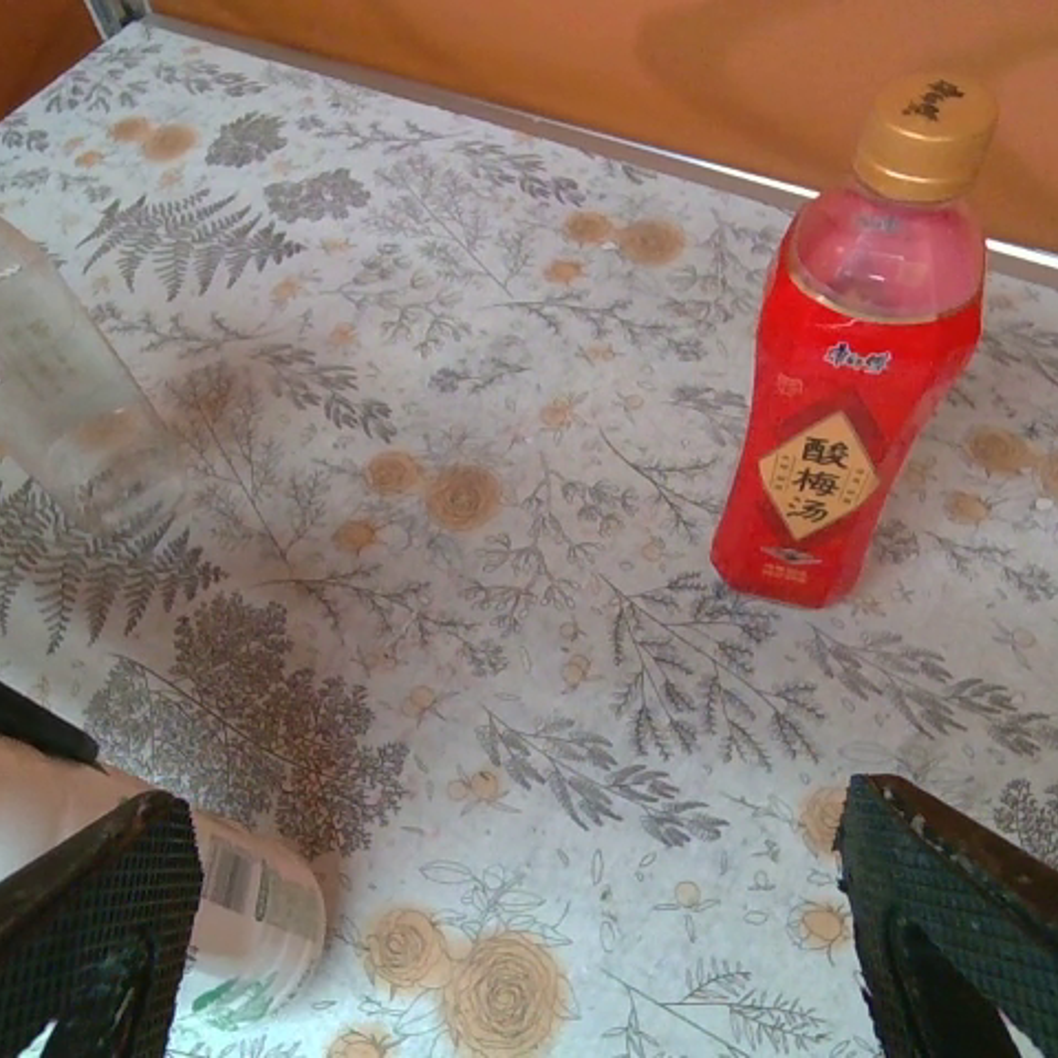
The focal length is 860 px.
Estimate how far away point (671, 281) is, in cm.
48.6
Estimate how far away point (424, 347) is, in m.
0.48
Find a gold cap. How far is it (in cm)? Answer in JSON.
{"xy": [922, 148], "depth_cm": 20.2}
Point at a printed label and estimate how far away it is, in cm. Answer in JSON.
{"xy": [818, 474], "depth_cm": 29.5}
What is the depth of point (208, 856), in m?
0.26
